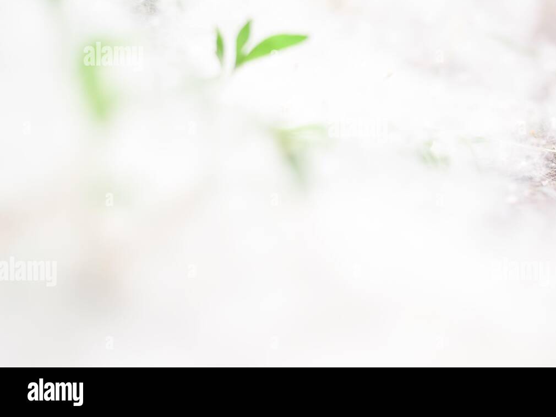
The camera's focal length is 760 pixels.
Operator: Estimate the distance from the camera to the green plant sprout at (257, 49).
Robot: 11.3 inches
